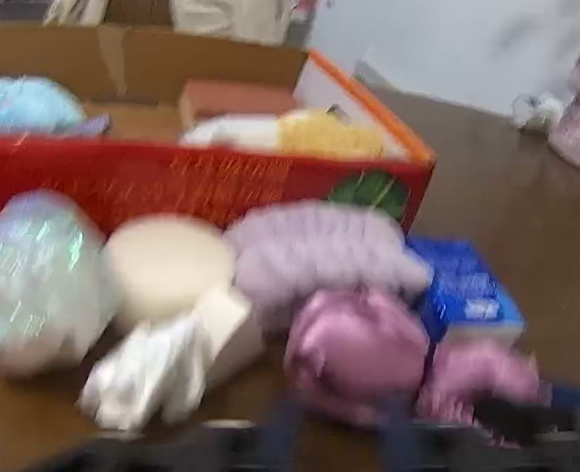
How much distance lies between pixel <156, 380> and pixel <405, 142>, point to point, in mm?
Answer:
208 mm
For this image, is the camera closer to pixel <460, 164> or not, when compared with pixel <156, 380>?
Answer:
no
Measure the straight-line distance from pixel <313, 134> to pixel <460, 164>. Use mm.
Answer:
248 mm
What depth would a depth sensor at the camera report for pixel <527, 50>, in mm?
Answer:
874 mm
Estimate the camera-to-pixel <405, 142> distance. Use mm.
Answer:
307 mm
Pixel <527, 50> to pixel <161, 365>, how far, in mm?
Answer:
943 mm
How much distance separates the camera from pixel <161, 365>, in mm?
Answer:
169 mm
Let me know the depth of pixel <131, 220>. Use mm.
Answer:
246 mm
